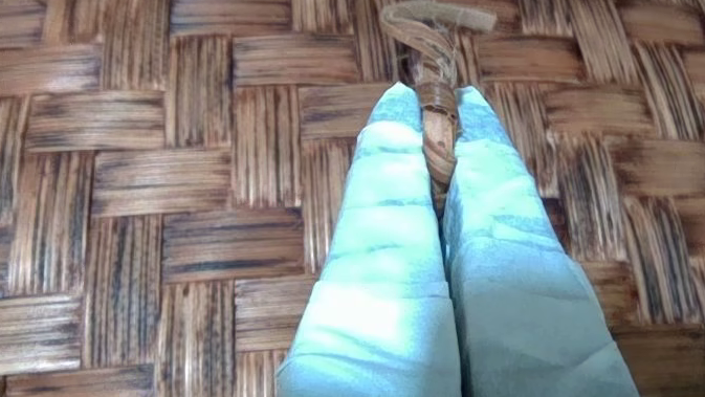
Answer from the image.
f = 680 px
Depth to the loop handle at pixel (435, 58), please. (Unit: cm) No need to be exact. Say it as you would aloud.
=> fourteen centimetres
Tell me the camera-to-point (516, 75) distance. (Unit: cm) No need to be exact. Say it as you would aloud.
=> fourteen centimetres
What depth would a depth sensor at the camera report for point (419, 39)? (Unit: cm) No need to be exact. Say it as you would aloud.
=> fourteen centimetres
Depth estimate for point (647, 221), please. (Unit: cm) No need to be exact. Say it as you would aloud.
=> fourteen centimetres
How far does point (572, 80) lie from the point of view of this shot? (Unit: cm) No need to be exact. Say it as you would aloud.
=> fourteen centimetres
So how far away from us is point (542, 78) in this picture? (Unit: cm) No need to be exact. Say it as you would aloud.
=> fourteen centimetres
